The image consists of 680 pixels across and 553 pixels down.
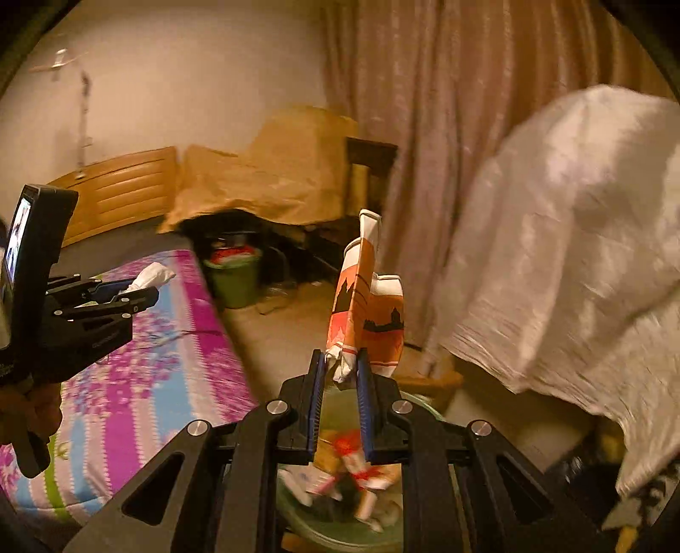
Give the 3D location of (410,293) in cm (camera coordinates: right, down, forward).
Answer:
(34.6, 1.8, 123.7)

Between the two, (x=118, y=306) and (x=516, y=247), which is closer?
(x=118, y=306)

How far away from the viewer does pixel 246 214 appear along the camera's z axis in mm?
1537

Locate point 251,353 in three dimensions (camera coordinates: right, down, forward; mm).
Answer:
(-429, 311, 1204)

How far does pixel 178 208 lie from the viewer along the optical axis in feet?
4.10

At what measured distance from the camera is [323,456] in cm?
29.4

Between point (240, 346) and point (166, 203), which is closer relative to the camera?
point (240, 346)

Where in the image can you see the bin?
(297, 514)

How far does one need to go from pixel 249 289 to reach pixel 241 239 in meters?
0.30

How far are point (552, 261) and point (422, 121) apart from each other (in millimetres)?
998

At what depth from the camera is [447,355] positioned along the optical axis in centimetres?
64.2

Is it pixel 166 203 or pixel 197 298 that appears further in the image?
pixel 166 203

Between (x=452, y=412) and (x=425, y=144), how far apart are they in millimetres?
1075

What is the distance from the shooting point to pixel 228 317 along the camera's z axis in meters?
1.43

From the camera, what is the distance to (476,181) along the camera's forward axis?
30.59 inches

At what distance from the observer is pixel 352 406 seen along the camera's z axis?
0.38 meters

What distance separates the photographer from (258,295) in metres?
1.59

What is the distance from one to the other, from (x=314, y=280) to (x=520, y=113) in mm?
1618

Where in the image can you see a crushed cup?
[365, 314]
